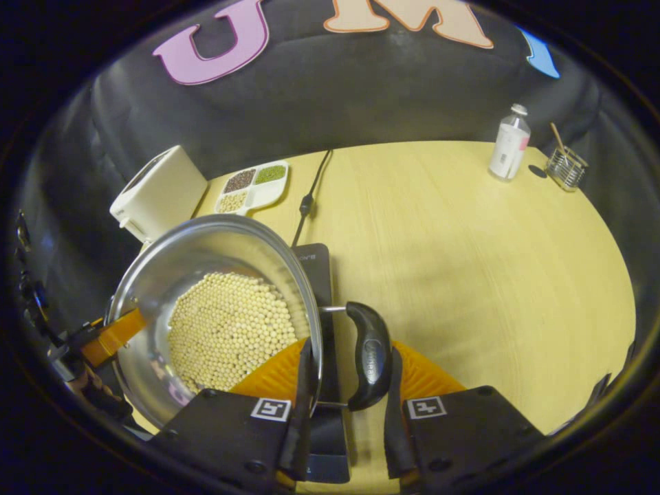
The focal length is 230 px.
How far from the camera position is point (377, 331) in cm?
11.7

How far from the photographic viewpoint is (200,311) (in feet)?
0.71

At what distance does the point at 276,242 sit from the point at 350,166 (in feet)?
1.11

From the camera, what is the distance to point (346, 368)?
209mm

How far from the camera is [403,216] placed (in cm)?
32.8

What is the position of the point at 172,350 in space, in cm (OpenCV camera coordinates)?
(-20.0, 14.2, 19.3)

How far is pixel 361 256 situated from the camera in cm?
30.5

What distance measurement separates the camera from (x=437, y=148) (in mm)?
423

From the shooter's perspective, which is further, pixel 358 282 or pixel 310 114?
pixel 310 114

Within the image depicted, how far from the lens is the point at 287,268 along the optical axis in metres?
0.16

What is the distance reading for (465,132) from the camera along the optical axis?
0.40 meters

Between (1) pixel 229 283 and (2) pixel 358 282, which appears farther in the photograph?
(2) pixel 358 282

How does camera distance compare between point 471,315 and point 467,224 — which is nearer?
point 471,315

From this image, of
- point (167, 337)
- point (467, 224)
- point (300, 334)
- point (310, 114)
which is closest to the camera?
point (300, 334)

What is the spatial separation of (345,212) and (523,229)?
313 millimetres

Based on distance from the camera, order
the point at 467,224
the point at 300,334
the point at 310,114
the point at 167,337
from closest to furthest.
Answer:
the point at 300,334 < the point at 167,337 < the point at 467,224 < the point at 310,114

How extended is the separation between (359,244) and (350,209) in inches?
3.15

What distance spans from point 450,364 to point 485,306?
94 mm

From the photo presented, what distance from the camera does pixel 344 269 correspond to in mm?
298

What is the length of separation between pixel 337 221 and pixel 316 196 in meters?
0.08

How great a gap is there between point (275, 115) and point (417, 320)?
0.50 meters

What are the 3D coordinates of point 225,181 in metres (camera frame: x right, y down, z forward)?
(-0.268, -0.191, 0.492)

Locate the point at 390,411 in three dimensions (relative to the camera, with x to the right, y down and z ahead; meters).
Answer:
(0.023, 0.073, 0.061)
